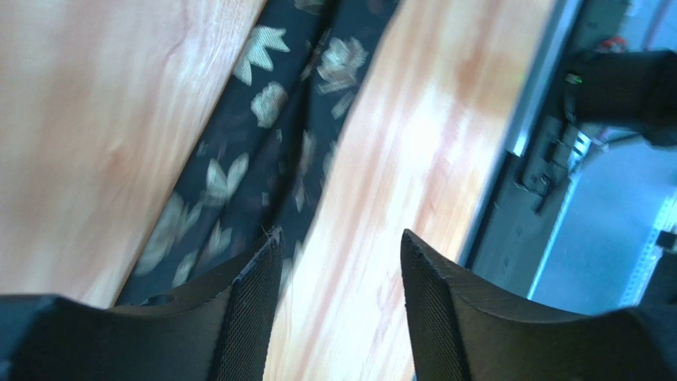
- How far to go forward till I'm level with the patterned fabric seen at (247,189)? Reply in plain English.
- Something like 1.3 inches.
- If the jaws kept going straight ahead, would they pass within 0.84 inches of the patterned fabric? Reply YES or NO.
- NO
